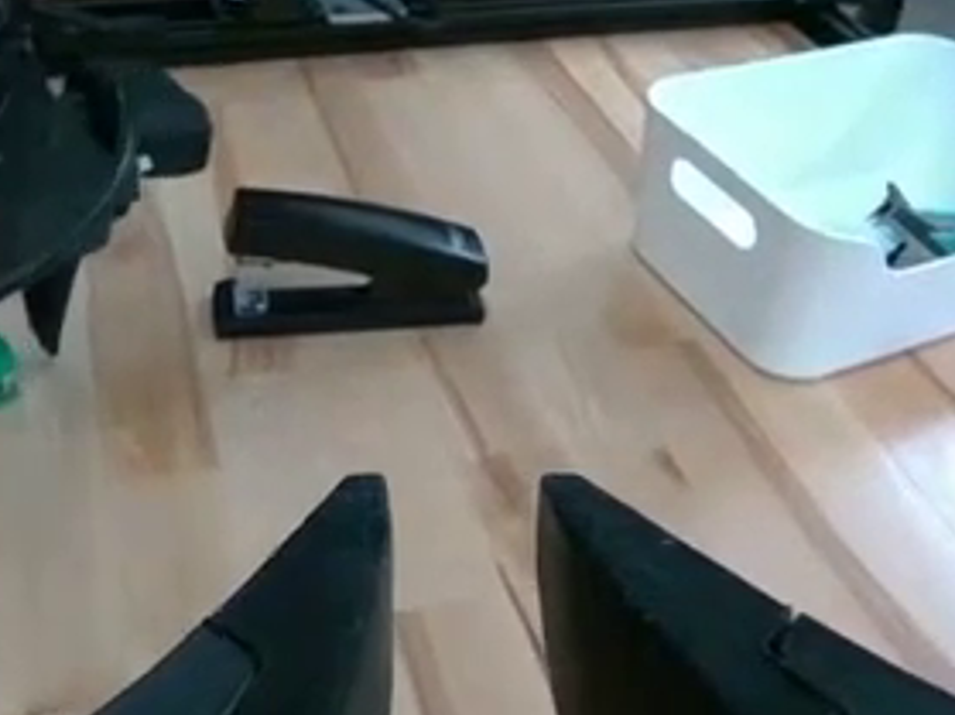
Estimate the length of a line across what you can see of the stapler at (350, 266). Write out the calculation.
Actual size ≈ 5.7 cm
Edge pixels: (350, 200), (350, 330)
Size in pixels = 330 - 200 = 130 px
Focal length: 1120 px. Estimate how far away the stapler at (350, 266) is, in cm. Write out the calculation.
Depth = focal length * actual size / size in pixels = 1120 * 5.7 / 130 = 49.1 cm
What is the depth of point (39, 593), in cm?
38.2
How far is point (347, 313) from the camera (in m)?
0.489
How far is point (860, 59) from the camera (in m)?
0.563
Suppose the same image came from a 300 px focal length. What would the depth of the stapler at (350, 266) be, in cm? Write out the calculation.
Depth = focal length * actual size / size in pixels = 300 * 5.7 / 130 = 13.2 cm
